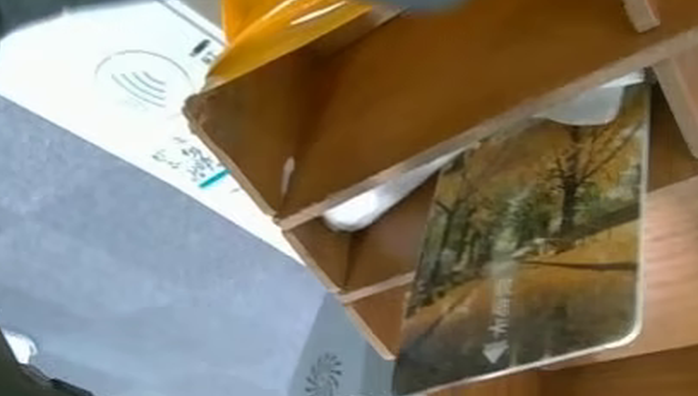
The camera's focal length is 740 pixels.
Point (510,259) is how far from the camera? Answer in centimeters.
The depth is 13.6 cm.
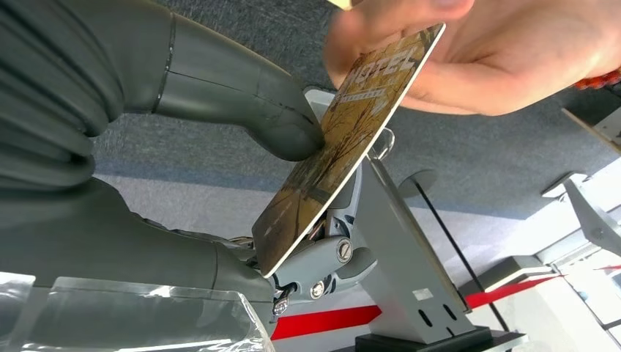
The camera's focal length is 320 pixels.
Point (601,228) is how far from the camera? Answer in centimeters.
The depth is 275.0 cm.
